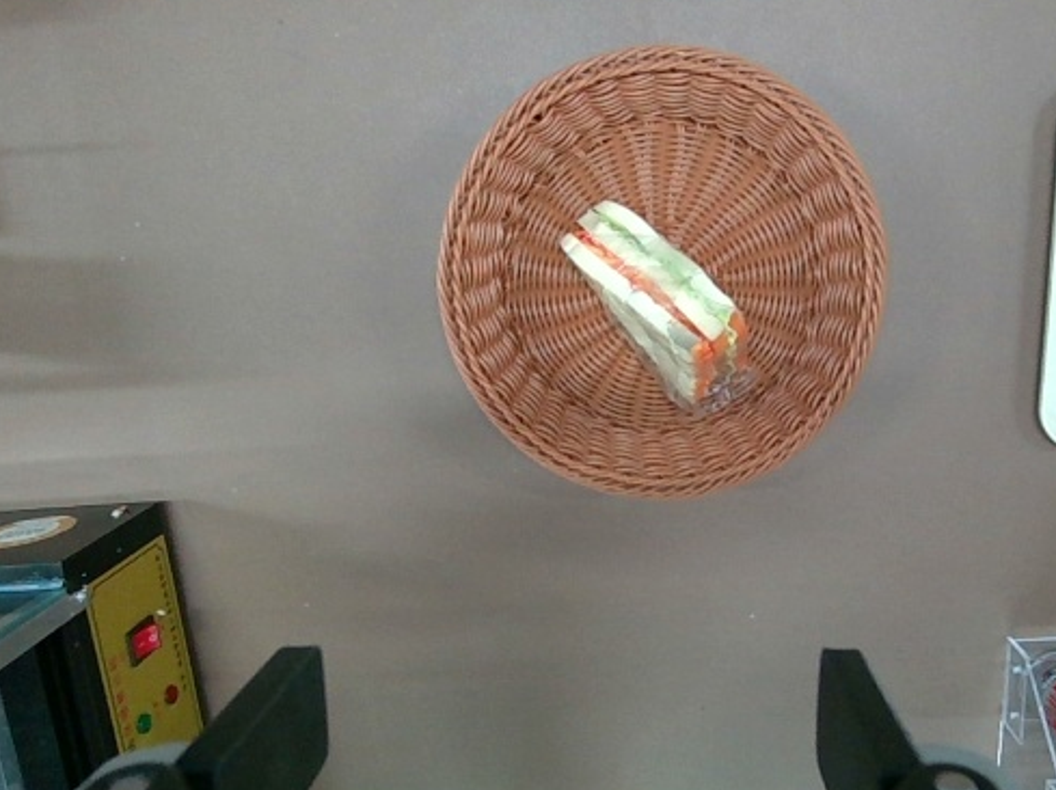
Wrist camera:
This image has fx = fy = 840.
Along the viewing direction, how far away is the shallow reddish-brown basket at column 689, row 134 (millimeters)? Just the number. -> 568
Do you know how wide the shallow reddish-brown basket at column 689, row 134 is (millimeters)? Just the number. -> 289
